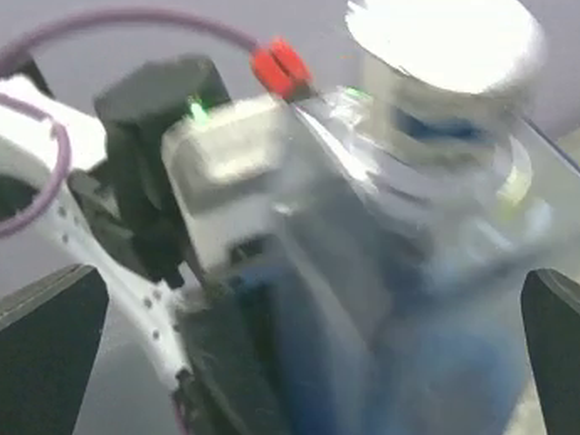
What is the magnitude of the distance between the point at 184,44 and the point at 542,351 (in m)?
0.705

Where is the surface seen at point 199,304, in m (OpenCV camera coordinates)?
(-0.033, 0.032, 0.273)

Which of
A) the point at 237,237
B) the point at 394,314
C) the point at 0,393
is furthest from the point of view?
the point at 237,237

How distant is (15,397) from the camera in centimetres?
11.7

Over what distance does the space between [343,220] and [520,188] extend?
0.041 metres

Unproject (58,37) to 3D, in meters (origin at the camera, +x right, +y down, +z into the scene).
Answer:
(-0.236, -0.184, 0.753)

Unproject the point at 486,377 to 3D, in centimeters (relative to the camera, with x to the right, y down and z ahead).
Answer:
(5.7, 4.6, 20.8)

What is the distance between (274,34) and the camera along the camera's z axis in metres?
0.808

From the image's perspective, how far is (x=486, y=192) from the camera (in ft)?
0.514

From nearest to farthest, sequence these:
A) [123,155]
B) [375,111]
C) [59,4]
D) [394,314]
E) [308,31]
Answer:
1. [375,111]
2. [394,314]
3. [123,155]
4. [59,4]
5. [308,31]

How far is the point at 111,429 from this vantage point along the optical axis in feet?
2.665

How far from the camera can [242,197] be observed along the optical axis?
262 millimetres

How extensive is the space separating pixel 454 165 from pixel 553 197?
0.034m

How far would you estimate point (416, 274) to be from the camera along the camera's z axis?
0.532ft

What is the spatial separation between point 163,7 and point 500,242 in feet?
2.191

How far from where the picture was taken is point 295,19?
80.5cm

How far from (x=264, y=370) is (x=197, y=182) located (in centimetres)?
7.3

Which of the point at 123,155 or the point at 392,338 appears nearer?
the point at 392,338

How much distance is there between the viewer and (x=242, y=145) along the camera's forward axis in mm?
253

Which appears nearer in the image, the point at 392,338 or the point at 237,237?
the point at 392,338

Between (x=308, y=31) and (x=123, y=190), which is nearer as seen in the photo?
(x=123, y=190)

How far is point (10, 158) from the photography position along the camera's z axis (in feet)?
1.727

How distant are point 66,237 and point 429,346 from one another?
18.89 inches
